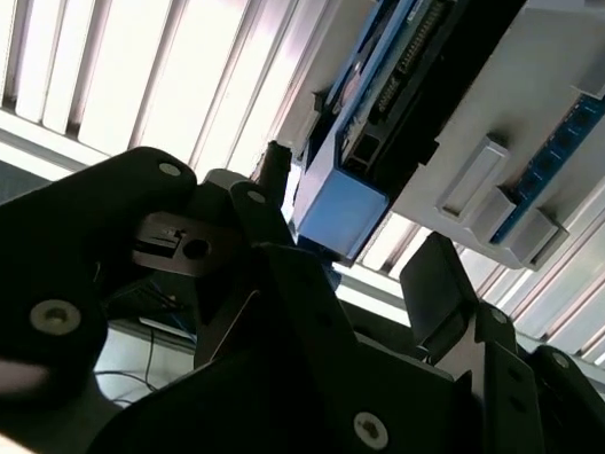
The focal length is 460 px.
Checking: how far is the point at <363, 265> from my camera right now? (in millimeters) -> ~346 mm
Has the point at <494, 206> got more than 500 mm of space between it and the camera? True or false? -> false
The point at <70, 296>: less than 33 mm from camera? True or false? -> false
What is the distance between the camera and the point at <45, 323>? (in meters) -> ~0.064 m
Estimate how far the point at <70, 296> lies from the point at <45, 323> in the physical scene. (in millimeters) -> ~6 mm
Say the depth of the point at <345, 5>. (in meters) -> ~0.257 m
